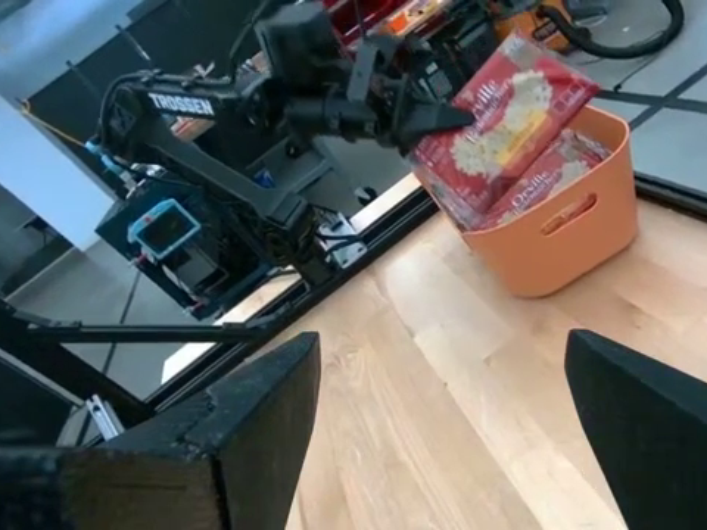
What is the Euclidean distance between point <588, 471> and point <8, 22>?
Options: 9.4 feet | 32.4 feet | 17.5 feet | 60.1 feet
17.5 feet
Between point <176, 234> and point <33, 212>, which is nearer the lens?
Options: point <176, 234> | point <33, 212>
point <176, 234>
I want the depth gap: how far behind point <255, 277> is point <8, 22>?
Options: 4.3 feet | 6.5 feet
4.3 feet
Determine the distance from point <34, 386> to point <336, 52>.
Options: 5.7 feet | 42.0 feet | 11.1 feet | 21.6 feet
11.1 feet
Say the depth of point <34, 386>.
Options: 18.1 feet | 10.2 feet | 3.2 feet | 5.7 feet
10.2 feet
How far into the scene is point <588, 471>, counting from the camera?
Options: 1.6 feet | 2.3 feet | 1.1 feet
1.1 feet
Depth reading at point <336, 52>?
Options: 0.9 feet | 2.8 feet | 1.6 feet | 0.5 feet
1.6 feet
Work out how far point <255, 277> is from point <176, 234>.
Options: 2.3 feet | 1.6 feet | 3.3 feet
1.6 feet
